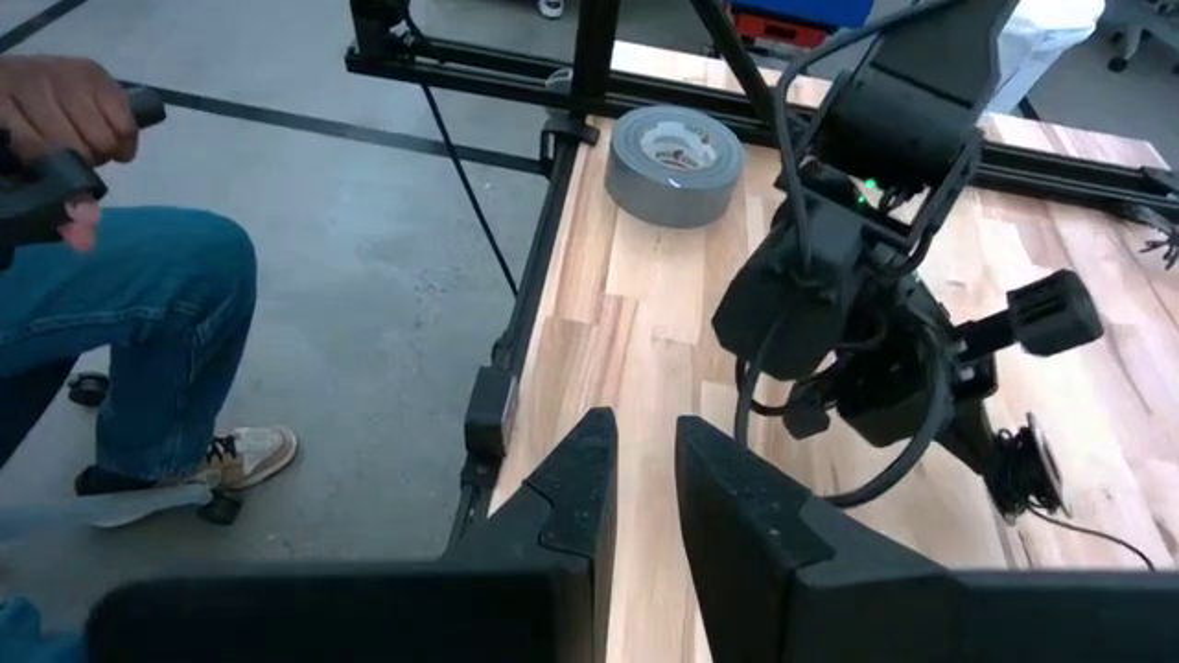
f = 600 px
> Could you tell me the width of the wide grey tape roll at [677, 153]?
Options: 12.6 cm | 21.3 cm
12.6 cm
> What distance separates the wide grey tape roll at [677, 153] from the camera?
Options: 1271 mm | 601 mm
601 mm
